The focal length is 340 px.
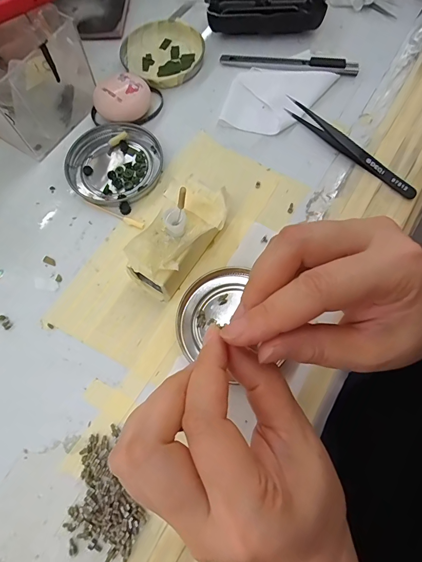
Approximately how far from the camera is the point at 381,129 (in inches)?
11.52

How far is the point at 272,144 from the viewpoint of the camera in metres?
0.295

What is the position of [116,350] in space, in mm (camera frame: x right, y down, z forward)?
(-65, 48, 237)

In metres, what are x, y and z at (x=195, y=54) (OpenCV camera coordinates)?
(-0.015, -0.218, 0.330)

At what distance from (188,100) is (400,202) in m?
0.204

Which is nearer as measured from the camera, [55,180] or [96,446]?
[96,446]

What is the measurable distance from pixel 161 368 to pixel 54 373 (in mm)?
73

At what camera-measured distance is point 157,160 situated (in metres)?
0.291

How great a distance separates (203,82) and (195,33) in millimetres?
55

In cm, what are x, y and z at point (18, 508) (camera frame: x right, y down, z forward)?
(-11.8, 13.9, 20.9)

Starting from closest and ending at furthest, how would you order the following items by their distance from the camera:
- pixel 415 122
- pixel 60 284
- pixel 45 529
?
pixel 45 529 → pixel 60 284 → pixel 415 122

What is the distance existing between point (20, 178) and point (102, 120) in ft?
0.286

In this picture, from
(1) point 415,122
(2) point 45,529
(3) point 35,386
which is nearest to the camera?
(2) point 45,529

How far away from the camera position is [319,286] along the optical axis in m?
0.138

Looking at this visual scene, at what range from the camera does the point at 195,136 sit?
0.988 ft

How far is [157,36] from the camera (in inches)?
13.41

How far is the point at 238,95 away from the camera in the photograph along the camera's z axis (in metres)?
0.311

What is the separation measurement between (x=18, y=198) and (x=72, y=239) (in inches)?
2.54

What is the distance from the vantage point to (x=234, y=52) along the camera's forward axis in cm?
33.0

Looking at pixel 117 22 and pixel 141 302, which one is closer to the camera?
pixel 141 302

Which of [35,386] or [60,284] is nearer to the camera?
[35,386]

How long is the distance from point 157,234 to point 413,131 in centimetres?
22.9

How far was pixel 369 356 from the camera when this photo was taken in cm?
15.8
